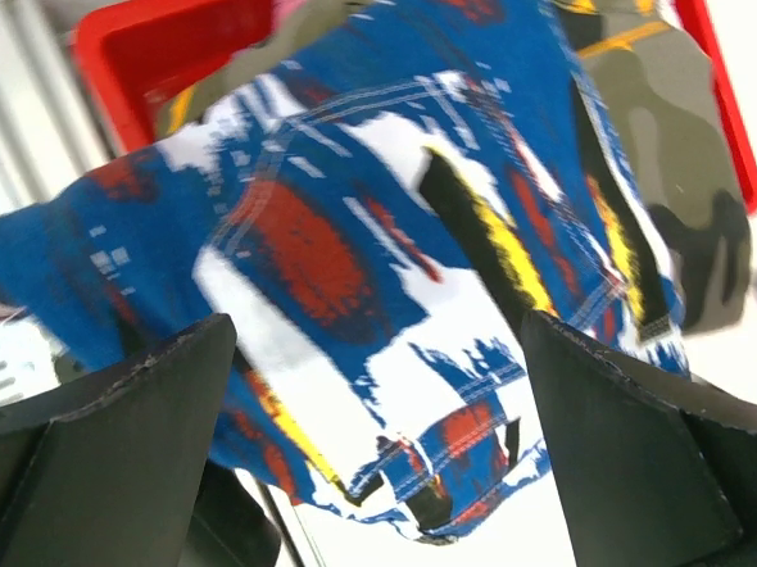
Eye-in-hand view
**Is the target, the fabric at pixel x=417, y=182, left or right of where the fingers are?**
Right.

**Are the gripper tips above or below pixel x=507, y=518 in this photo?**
Above.

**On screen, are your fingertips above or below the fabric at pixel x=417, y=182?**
Below.

